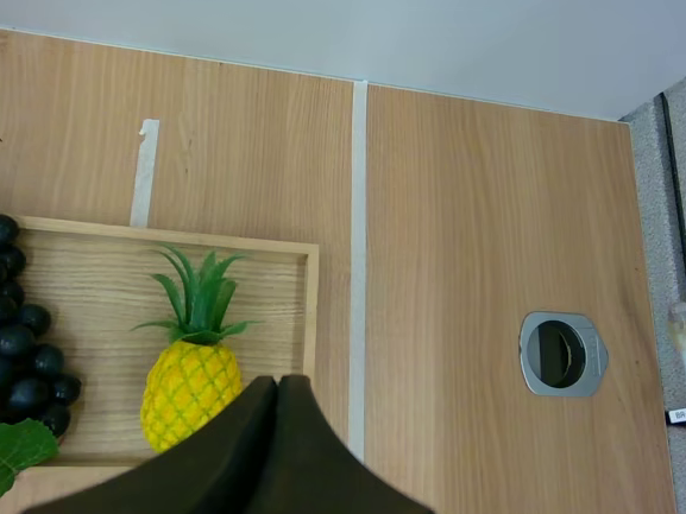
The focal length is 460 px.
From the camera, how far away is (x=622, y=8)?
31.9 centimetres

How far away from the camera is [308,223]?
0.361m

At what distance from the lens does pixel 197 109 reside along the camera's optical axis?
1.187 ft

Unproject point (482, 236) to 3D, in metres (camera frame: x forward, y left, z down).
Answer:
(0.392, -0.118, -0.017)

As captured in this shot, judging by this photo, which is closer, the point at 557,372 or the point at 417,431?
the point at 417,431

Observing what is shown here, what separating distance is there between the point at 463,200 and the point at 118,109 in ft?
0.934

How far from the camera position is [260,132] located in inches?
14.54

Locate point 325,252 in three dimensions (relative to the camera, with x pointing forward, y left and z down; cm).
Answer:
(35.9, 1.4, -0.4)

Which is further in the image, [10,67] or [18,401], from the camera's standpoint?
[10,67]

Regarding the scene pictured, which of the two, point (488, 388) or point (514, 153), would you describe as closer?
point (488, 388)

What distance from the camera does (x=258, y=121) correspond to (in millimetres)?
371

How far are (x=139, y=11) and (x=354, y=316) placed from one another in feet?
0.889

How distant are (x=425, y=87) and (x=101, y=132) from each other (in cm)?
26.7

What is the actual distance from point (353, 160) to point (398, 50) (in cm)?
9.2

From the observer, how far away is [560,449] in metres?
0.366

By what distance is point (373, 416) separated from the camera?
33.9 centimetres

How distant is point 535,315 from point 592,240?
0.310 ft

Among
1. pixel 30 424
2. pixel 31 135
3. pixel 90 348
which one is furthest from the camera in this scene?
pixel 31 135

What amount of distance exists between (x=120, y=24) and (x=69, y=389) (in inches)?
10.36

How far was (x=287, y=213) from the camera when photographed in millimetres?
359

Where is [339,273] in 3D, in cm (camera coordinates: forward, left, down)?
(35.8, 0.3, 1.3)

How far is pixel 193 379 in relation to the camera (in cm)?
25.8

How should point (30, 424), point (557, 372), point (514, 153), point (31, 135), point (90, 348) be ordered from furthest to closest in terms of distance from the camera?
point (514, 153) → point (557, 372) → point (31, 135) → point (90, 348) → point (30, 424)
